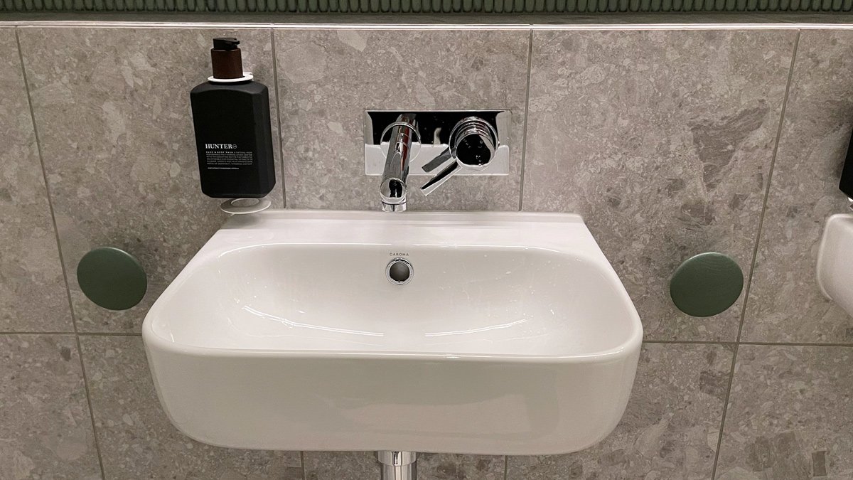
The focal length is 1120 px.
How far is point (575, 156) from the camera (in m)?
1.377
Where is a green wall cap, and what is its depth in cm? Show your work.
Location: (706, 284)
Edge pixels: (672, 298), (741, 271)
Size in pixels = √((741 − 672)² + (298 − 271)²) = 74 px
Actual size ≈ 9.3 cm
Distance = focal length × actual size ÷ size in pixels = 1120 × 9.3 ÷ 74 = 140.8 cm
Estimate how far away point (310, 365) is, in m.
1.114
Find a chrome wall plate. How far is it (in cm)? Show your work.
Location: (432, 139)
Edge pixels: (364, 139), (509, 137)
Size in pixels = √((509 − 364)² + (139 − 137)²) = 145 px
Actual size ≈ 17.6 cm
Distance = focal length × actual size ÷ size in pixels = 1120 × 17.6 ÷ 145 = 135.9 cm
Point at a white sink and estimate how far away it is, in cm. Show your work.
Location: (388, 343)
Edge pixels: (142, 336), (640, 333)
Size in pixels = √((640 − 142)² + (336 − 333)²) = 498 px
Actual size ≈ 55.8 cm
Distance = focal length × actual size ÷ size in pixels = 1120 × 55.8 ÷ 498 = 125.5 cm
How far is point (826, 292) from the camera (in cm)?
142.1
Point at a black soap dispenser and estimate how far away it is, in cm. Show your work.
Location: (232, 128)
Edge pixels: (223, 38), (240, 196)
Size in pixels = √((240 − 223)² + (196 − 38)²) = 159 px
Actual size ≈ 18.6 cm
Distance = focal length × actual size ÷ size in pixels = 1120 × 18.6 ÷ 159 = 131.0 cm
